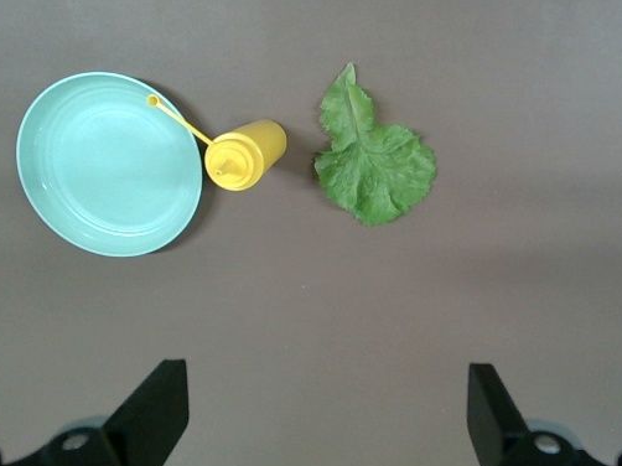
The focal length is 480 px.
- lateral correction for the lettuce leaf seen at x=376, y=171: right
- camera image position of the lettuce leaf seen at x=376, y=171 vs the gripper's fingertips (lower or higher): higher
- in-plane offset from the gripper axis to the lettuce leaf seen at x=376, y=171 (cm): right: 2.7, up: 4.8
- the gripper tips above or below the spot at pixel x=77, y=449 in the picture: above
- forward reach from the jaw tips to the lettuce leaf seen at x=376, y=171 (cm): 36.0
